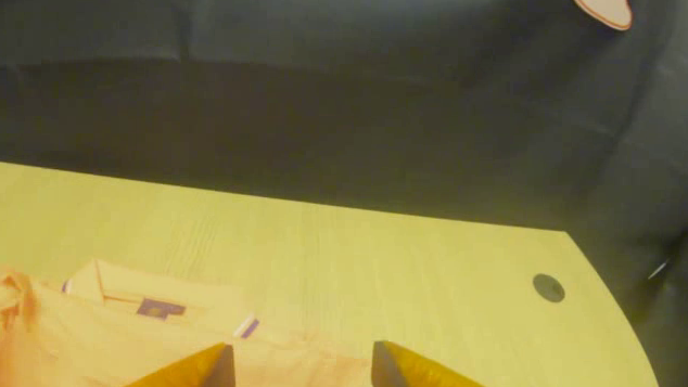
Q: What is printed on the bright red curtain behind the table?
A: The backdrop is black, not red.
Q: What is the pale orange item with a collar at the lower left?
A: A shirt
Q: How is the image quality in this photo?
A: The photo is rather soft and has a strong yellowish tint.
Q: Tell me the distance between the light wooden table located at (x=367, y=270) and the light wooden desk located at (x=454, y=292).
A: around 10.6 cm
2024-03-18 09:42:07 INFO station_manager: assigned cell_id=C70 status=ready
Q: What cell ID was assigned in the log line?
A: The assigned cell ID was C70.
